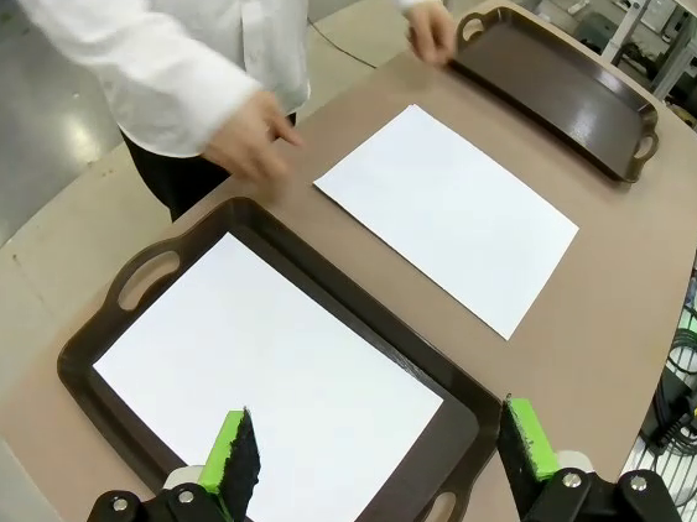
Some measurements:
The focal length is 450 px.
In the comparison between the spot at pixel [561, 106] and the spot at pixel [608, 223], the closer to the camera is the spot at pixel [608, 223].
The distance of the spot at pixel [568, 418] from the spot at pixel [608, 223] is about 30.7 centimetres.
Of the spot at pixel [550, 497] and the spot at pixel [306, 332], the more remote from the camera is the spot at pixel [306, 332].
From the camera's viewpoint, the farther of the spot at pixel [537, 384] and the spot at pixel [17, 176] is the spot at pixel [17, 176].
